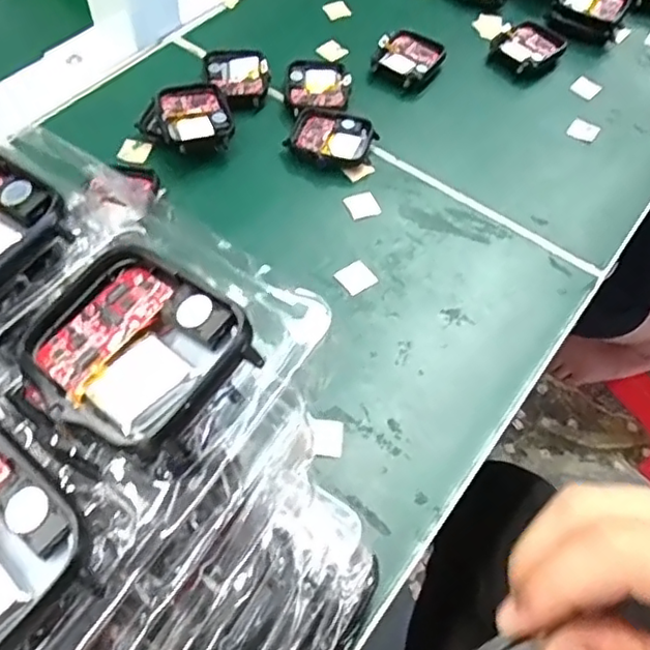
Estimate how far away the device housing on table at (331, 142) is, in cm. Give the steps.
Edges: (286, 138), (379, 138)
Physical size: about 5.2 cm
Size in the image = 379 - 286 = 93 px
Focal length: about 650 px
Depth = focal length * physical size / size in the image = 650 * 5.2 / 93 = 36.3 cm
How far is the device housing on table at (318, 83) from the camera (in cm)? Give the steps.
Edges: (284, 86), (351, 86)
Physical size: about 4.0 cm
Size in the image = 351 - 284 = 67 px
Depth = focal length * physical size / size in the image = 650 * 4.0 / 67 = 38.8 cm
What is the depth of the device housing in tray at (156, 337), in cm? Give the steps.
Edges: (52, 418), (213, 289)
Physical size: about 4.3 cm
Size in the image = sqrt((213 - 52)^2 + (418 - 289)^2) = 206 px
Depth = focal length * physical size / size in the image = 650 * 4.3 / 206 = 13.6 cm
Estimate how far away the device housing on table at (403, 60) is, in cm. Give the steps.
Edges: (377, 41), (438, 72)
Physical size: about 4.2 cm
Size in the image = sqrt((438 - 377)^2 + (72 - 41)^2) = 68 px
Depth = focal length * physical size / size in the image = 650 * 4.2 / 68 = 40.1 cm
